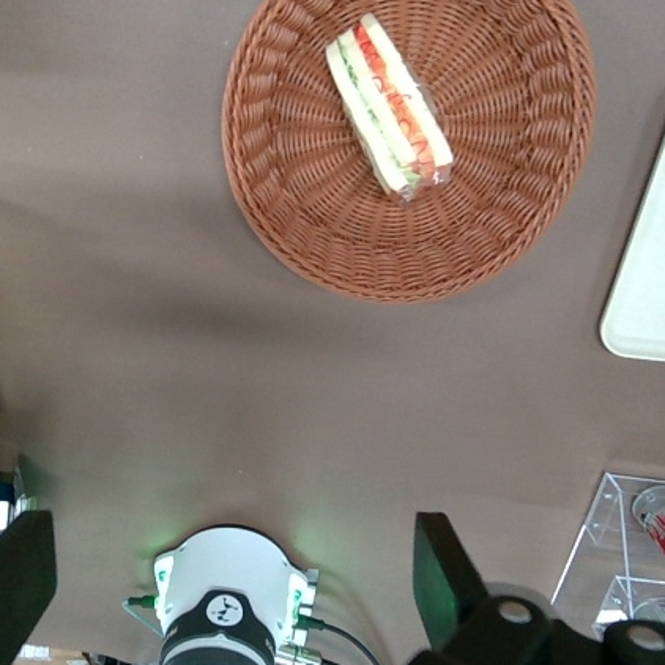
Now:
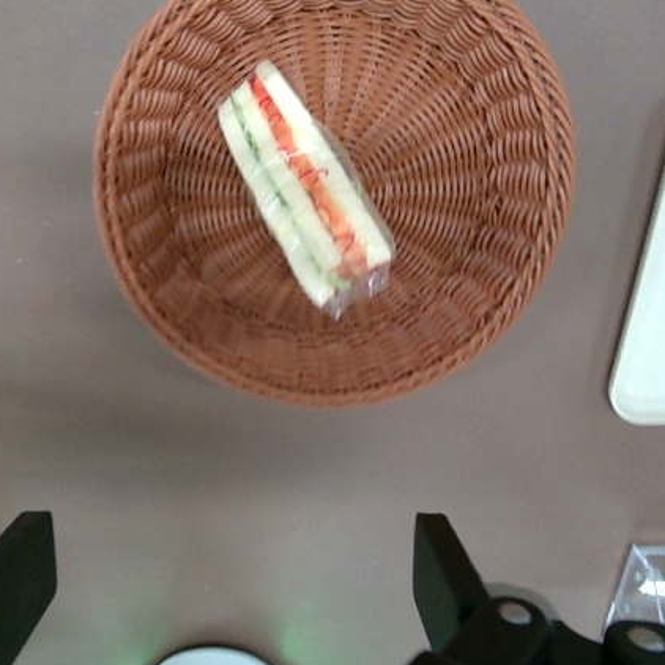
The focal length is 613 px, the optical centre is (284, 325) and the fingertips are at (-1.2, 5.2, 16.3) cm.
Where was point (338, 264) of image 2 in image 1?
[413, 161]
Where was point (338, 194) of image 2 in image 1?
[417, 112]
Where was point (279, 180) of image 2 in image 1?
[372, 101]
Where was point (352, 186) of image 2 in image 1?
[428, 108]
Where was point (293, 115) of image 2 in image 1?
[388, 55]
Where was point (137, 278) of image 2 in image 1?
[244, 173]
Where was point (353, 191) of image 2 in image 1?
[429, 111]
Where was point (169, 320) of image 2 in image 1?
[262, 212]
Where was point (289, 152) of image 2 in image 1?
[381, 80]
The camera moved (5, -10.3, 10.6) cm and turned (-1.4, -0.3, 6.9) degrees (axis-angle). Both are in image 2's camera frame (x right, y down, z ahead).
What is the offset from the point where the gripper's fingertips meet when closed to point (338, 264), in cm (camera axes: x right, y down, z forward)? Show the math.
In image 1: (413, 161)
Lens distortion: small
With the camera's turn undone = (413, 161) rotated by (1.4, 0.3, -6.9) degrees = (396, 130)
Parallax in y = 130 - 264 = -134 px
Pixels from centre = 130 - 325 = -195 px
Depth = (focal length · move down - pixels from centre · move ahead) / parallax = (613 · (-10.3) - (-195) · 10.6) / (-134) = (-6313.9 - (-2067)) / (-134) = -4246.9 / (-134) = 31.7 cm
Right of the camera = (x - centre x) · depth / focal length = (338 - 284) · 31.7 / 613 = 2.8 cm
Down from the camera = (y - centre y) · depth / focal length = (264 - 325) · 31.7 / 613 = -3.2 cm
Offset = (right, down, depth) - fingertips = (2.8, -3.2, 31.7) - (-1.2, 5.2, 16.3) = (4.0, -8.4, 15.4) cm
Between the fingers? no
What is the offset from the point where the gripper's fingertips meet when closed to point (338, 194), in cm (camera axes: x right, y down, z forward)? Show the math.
In image 1: (417, 112)
Lens distortion: small
With the camera's turn undone = (417, 112) rotated by (1.4, 0.3, -6.9) degrees = (394, 80)
Parallax in y = 80 - 194 = -114 px
Pixels from centre = 80 - 325 = -245 px
Depth = (focal length · move down - pixels from centre · move ahead) / parallax = (613 · (-10.3) - (-245) · 10.6) / (-114) = (-6313.9 - (-2597)) / (-114) = -3716.9 / (-114) = 32.6 cm
Right of the camera = (x - centre x) · depth / focal length = (338 - 284) · 32.6 / 613 = 2.9 cm
Down from the camera = (y - centre y) · depth / focal length = (194 - 325) · 32.6 / 613 = -7.0 cm
Offset = (right, down, depth) - fingertips = (2.9, -7.0, 32.6) - (-1.2, 5.2, 16.3) = (4.1, -12.2, 16.3) cm
Between the fingers? no
